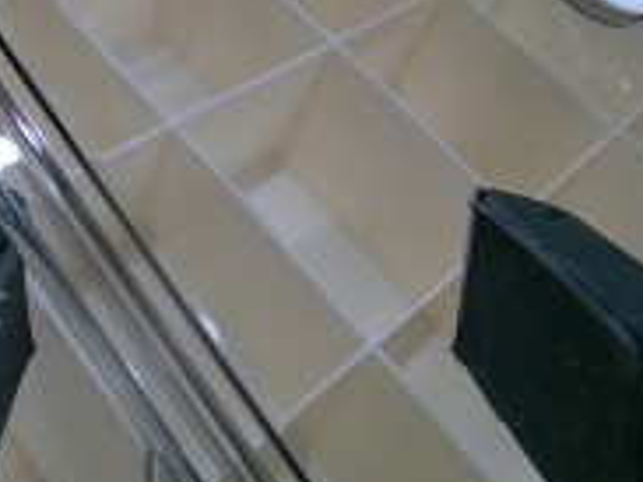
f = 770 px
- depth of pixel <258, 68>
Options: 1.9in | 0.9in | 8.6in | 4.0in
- 8.6in
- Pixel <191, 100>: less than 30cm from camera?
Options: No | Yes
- Yes
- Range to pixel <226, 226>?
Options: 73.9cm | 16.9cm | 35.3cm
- 16.9cm
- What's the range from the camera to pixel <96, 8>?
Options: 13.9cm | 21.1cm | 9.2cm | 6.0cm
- 21.1cm
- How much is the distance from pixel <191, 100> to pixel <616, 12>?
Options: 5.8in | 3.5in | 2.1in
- 5.8in
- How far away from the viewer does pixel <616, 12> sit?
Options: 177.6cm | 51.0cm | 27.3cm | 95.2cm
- 27.3cm
